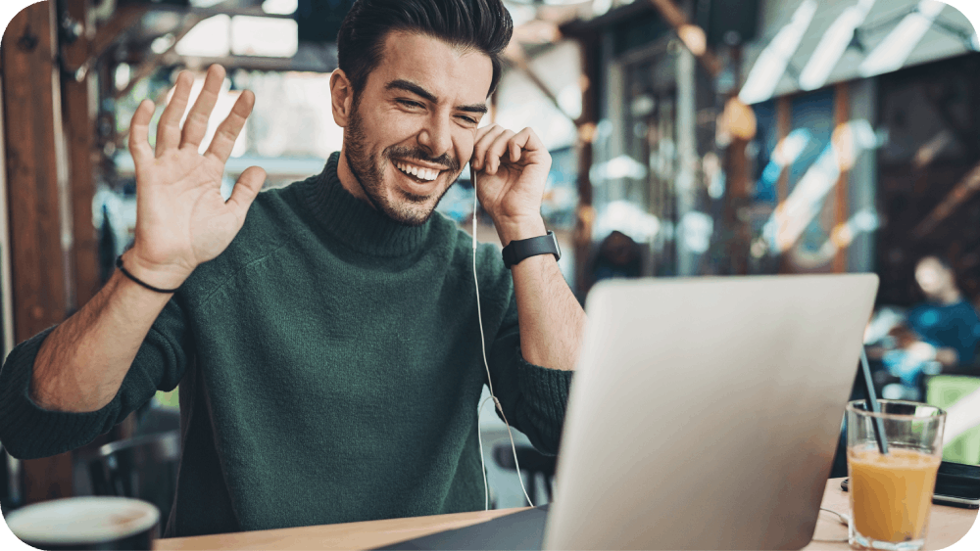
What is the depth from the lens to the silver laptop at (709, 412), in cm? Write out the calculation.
Opposite edges: (544, 547), (876, 276)
True size across the line of sight ~ 37.5 cm
Size in the image = sqrt((876 - 544)**2 + (547 - 276)**2) = 429 px
Focal length ~ 720 px
Distance = focal length * true size / size in the image = 720 * 37.5 / 429 = 62.9 cm
